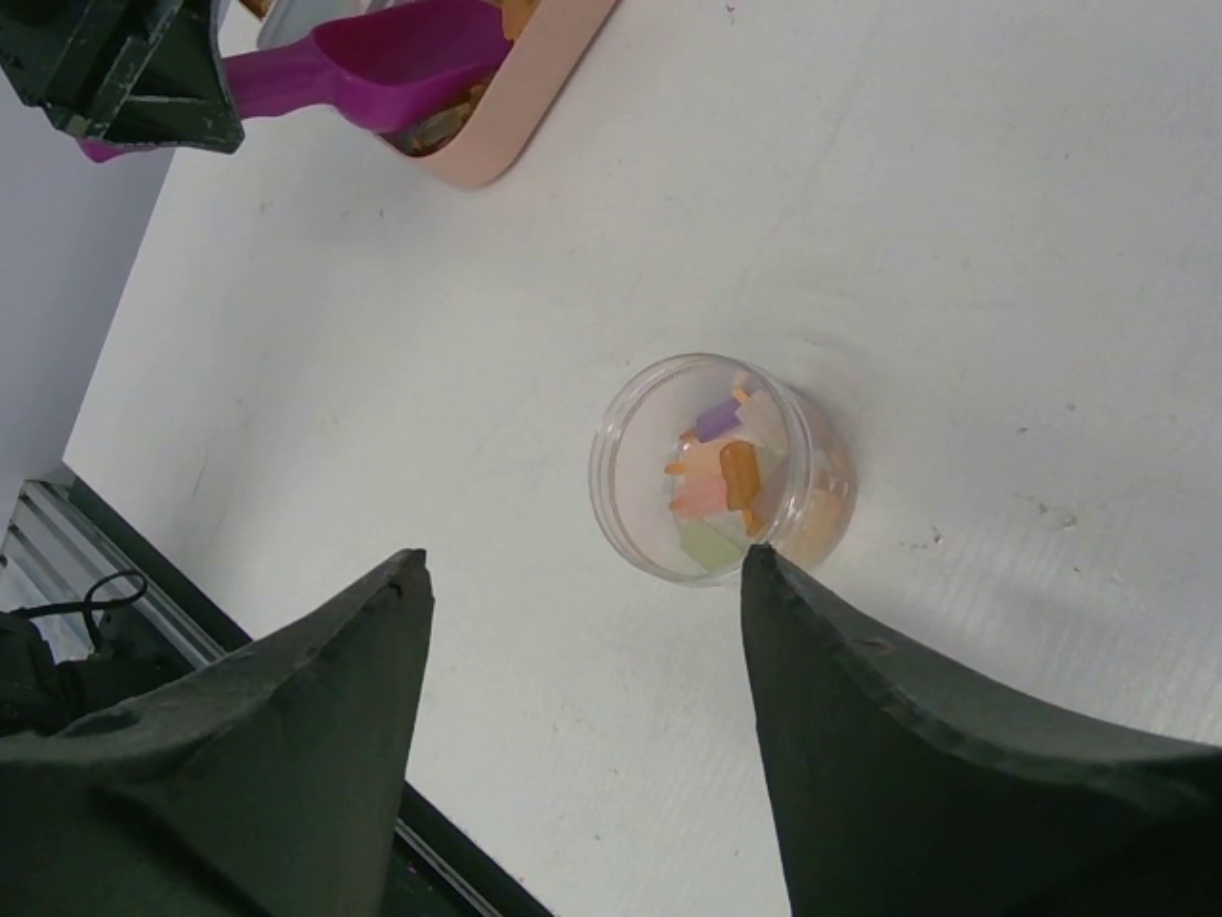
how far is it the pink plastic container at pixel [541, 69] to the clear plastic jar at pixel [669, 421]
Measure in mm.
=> 200
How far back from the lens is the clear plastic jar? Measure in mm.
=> 368
